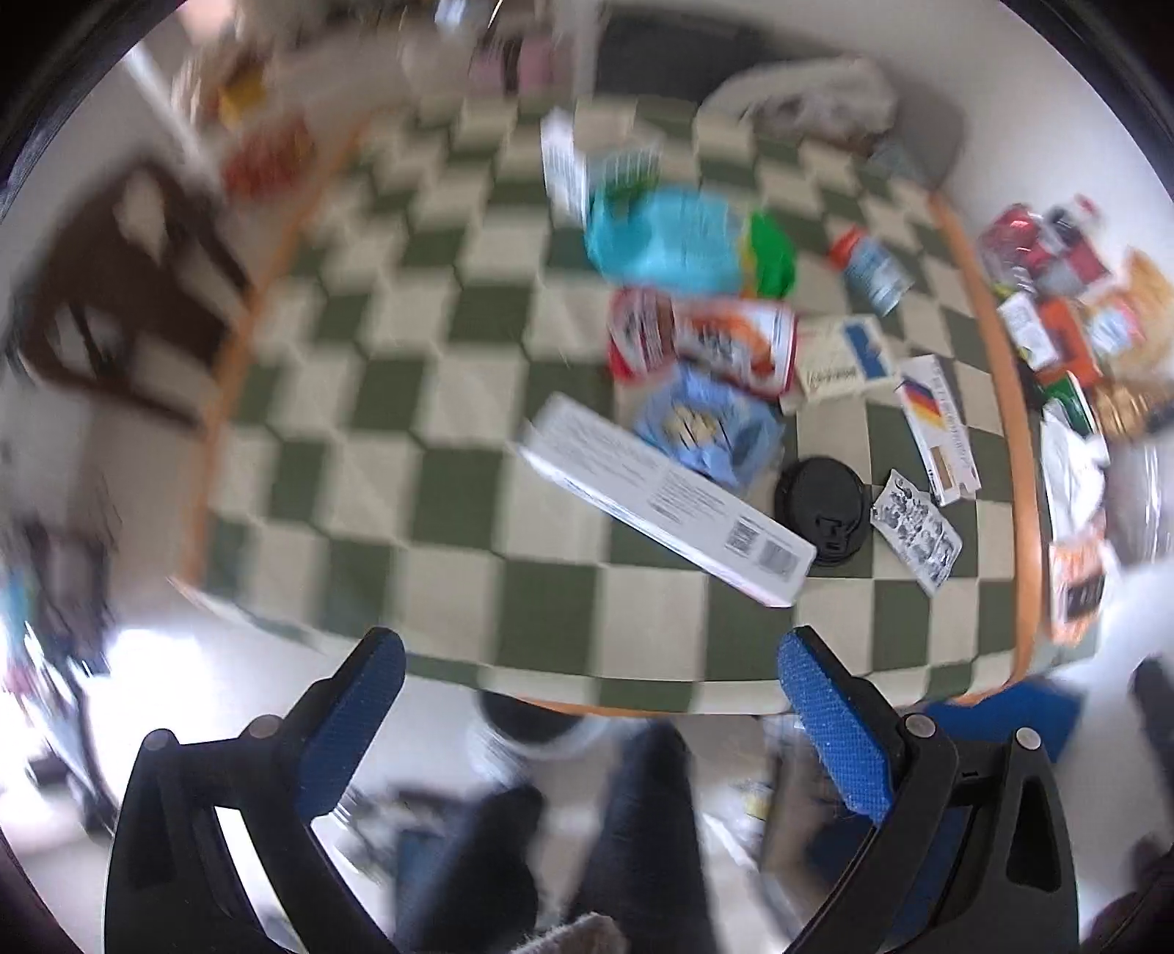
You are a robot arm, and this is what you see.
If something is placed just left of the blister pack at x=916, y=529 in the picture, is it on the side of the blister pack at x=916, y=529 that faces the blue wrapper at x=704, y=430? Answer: Yes.
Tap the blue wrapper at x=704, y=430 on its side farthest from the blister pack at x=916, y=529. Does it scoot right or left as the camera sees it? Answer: Right.
